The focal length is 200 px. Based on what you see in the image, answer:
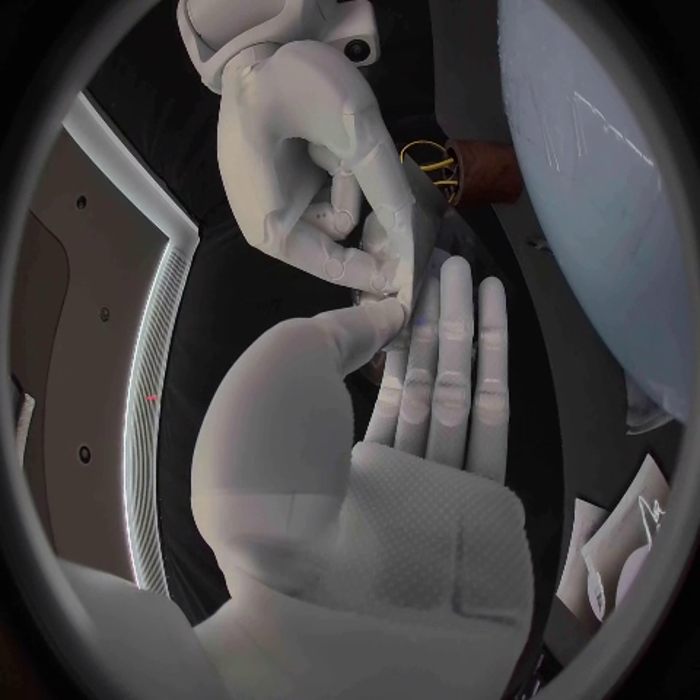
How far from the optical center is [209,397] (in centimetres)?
73.7
